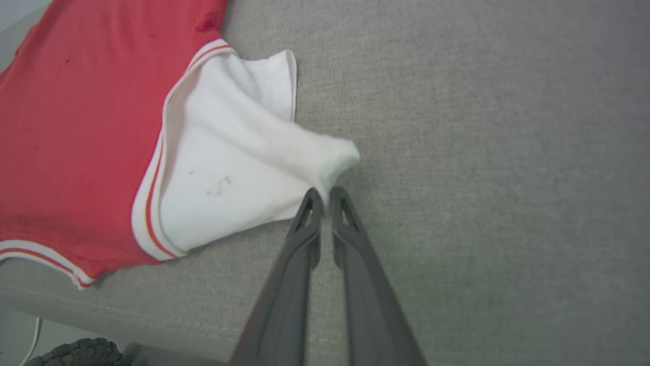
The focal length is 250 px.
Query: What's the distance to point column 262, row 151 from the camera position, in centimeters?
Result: 13.3
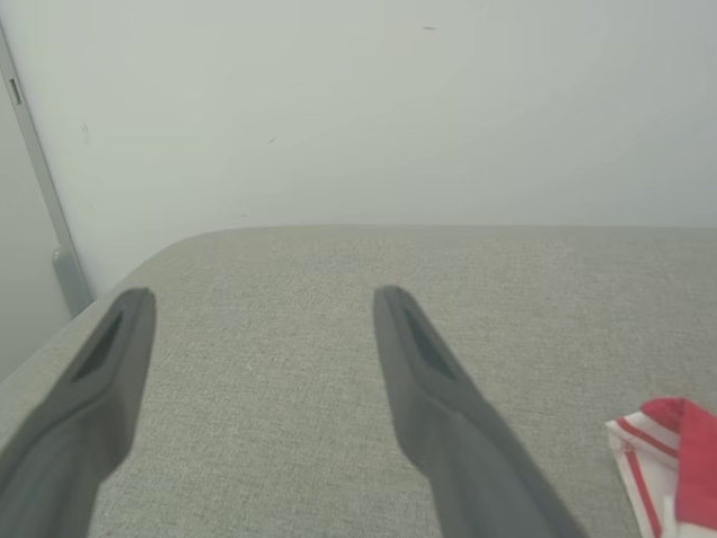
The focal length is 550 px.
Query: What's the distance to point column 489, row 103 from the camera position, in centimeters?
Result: 66.9
